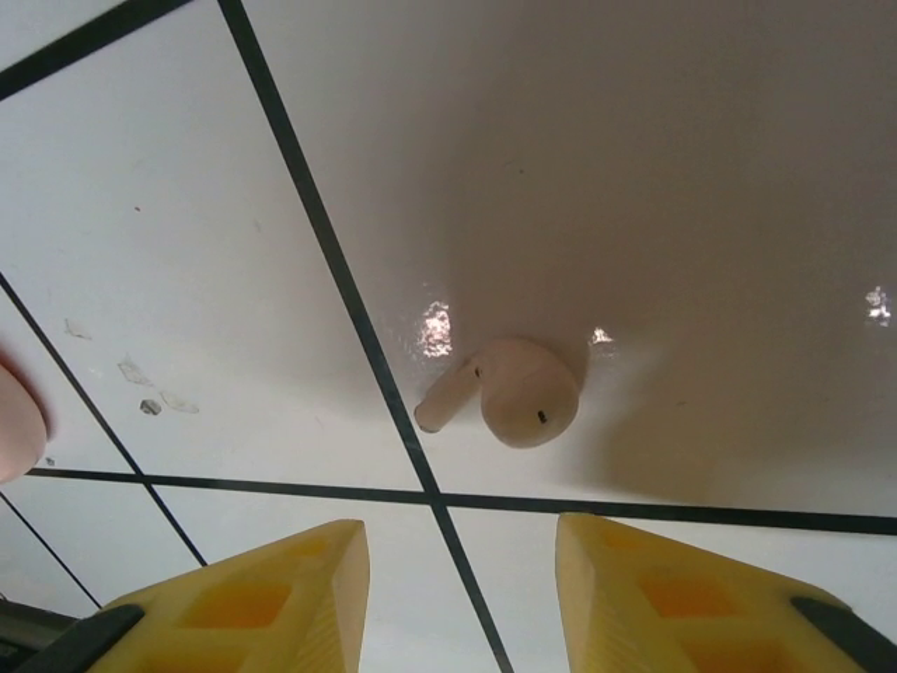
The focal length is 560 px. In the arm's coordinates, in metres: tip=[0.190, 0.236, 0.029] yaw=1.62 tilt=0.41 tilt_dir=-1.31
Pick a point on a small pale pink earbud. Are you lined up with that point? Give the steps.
Small pale pink earbud: at (515, 390)
Going straight down, the gripper lands at: (496, 472)
Gap right in the picture: about 0.005 m
Gap up in the picture: about 0.026 m
Picture right, in the arm's axes = (cos(yaw), sin(yaw)) = (cos(1.62), sin(1.62)) = (-0.049, 0.999)
Picture up, in the arm's axes = (-sin(yaw), cos(yaw)) = (-0.999, -0.049)
Move = gap right * picture right + gap up * picture up = 0.005 * (-0.049, 0.999) + 0.026 * (-0.999, -0.049) = (-0.026, 0.004) m
Goal = tip + move = (0.190, 0.236) + (-0.026, 0.004) = (0.164, 0.240) m
Distance to move = sqrt((-0.026)^2 + 0.004^2) = 0.026 m
Lined up (within 0.02 m)? 0.026 >= 0.02, so no
